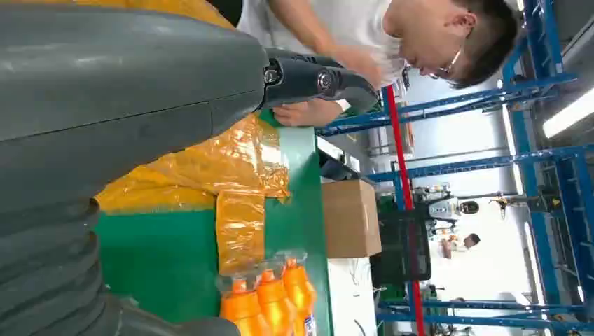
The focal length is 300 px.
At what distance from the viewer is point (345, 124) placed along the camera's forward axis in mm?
2863

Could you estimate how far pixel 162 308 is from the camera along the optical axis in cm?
33.9

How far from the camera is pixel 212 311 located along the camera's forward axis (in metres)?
0.413

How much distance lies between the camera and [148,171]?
343mm
